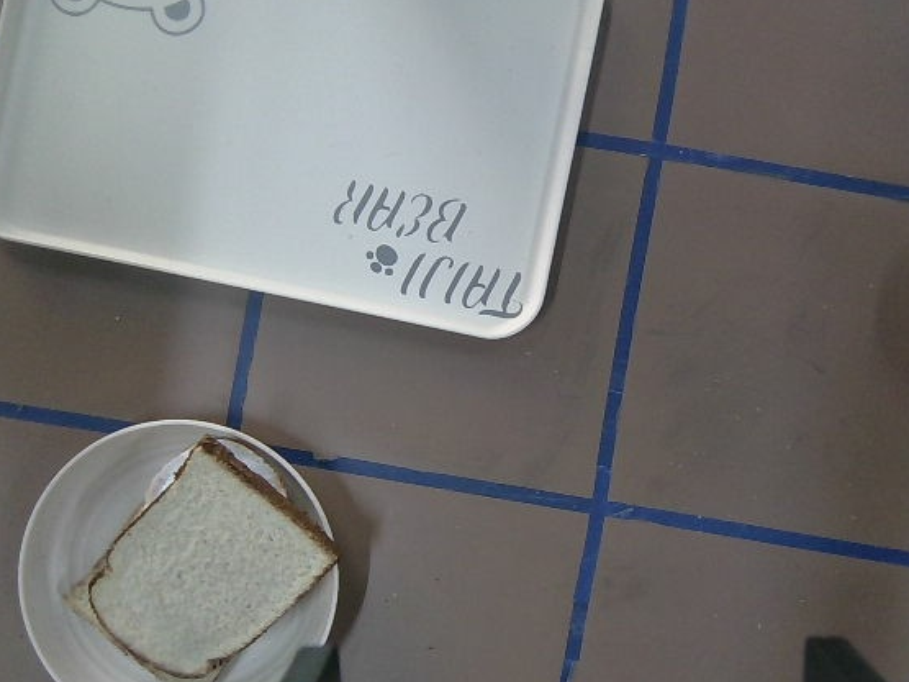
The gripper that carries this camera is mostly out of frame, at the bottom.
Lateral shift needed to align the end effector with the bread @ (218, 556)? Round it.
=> Left: 0.19 meters.
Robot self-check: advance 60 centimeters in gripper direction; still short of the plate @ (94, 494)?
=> No.
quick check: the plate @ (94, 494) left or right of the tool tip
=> Left.
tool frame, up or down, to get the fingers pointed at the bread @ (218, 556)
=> Down.
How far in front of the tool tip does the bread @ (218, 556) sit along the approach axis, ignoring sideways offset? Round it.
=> 0.29 meters.
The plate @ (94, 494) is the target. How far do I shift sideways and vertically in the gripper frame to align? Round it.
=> Left: 0.28 meters / down: 0.05 meters.
